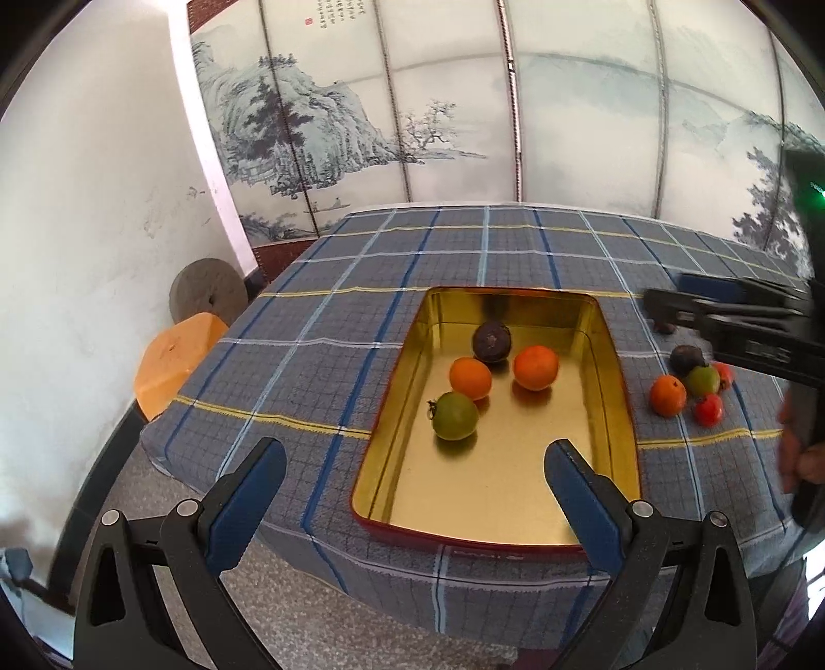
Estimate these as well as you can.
Width-wise, the dark brown round fruit at [491, 338] comes in at 0.04 meters.
Comparing the orange fruit at [537, 364] with the gold tray at [479, 491], the nearer to the camera is the gold tray.
The orange stool at [179, 350] lies at roughly 0.69 meters from the camera.
